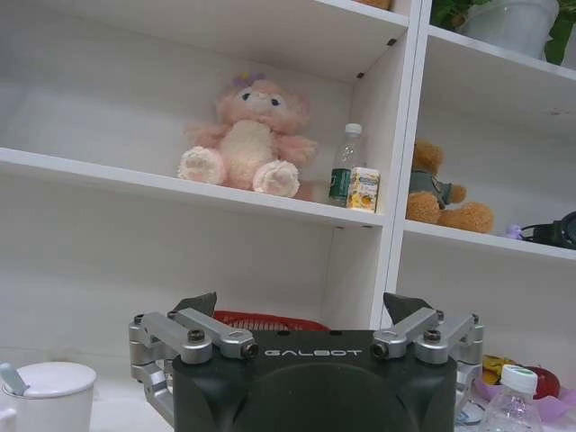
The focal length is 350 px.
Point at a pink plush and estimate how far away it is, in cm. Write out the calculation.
Pixel: (253, 152)
Opposite edges: (206, 126), (316, 146)
Apparent span = √((316 − 206)² + (146 − 126)²) = 112 px
Actual span ≈ 21.1 cm
Depth = focal length × actual span ÷ apparent span = 350 × 21.1 ÷ 112 = 65.9 cm
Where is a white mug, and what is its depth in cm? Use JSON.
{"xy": [57, 402], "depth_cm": 34.7}
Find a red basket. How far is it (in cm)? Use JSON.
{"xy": [250, 321], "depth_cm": 74.9}
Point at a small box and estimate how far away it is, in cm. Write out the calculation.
Pixel: (364, 179)
Opposite edges: (349, 187), (377, 191)
Apparent span = √((377 − 349)² + (191 − 187)²) = 28 px
Actual span ≈ 4.8 cm
Depth = focal length × actual span ÷ apparent span = 350 × 4.8 ÷ 28 = 60.0 cm
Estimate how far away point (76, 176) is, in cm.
52.1
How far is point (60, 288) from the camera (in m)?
0.691
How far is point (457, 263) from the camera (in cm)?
87.6
